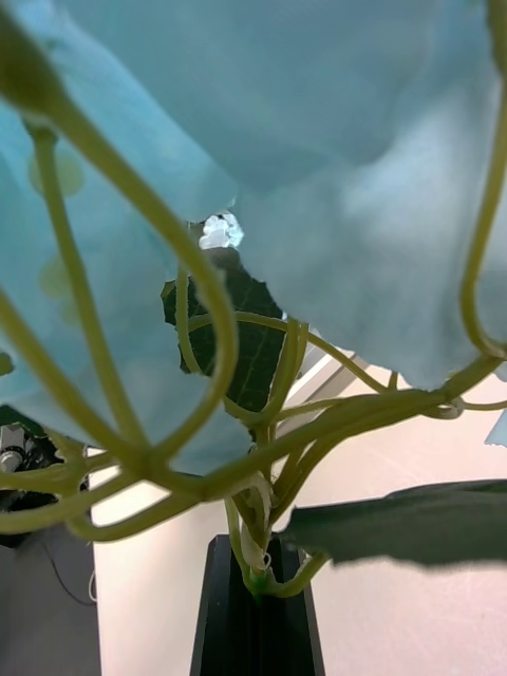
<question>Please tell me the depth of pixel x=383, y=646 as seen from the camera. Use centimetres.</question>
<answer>approximately 33.7 cm</answer>
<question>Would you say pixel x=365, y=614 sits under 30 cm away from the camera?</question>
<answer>nope</answer>
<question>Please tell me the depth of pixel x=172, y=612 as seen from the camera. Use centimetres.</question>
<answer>approximately 48.6 cm</answer>
